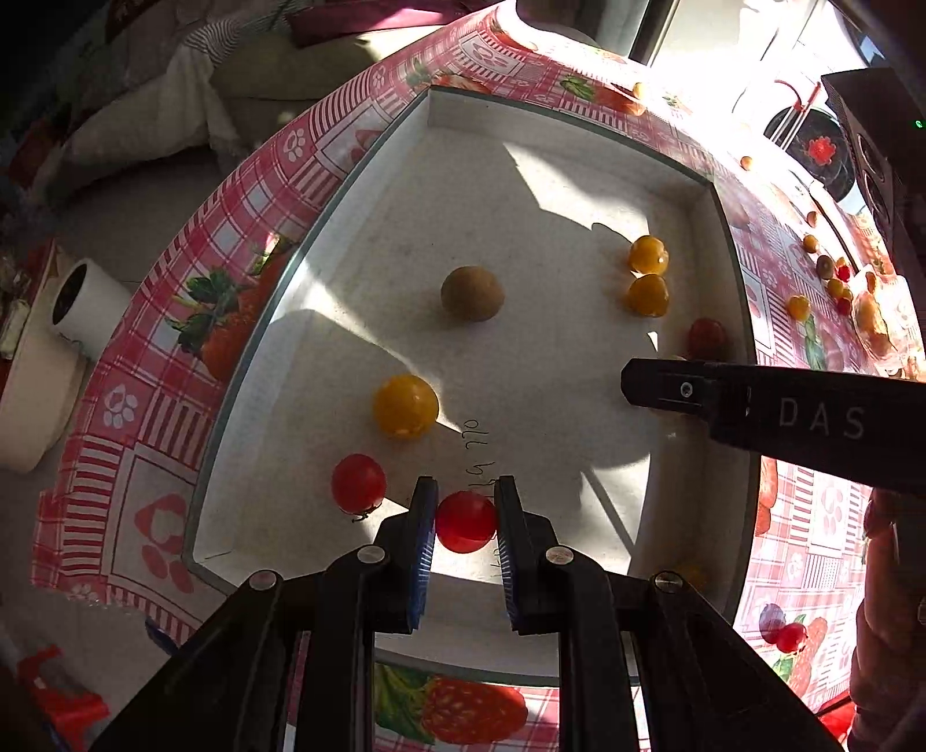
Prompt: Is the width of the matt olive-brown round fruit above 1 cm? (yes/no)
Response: Yes.

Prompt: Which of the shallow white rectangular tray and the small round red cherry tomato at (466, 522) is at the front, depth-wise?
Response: the small round red cherry tomato

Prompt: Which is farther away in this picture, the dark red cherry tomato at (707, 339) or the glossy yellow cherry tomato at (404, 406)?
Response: Looks like the dark red cherry tomato.

